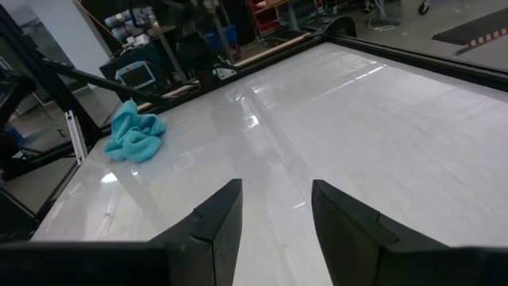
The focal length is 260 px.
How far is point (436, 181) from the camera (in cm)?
25.9
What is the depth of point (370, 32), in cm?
304.4
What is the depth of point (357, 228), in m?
0.068
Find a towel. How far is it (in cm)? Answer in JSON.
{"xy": [132, 145], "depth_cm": 51.0}
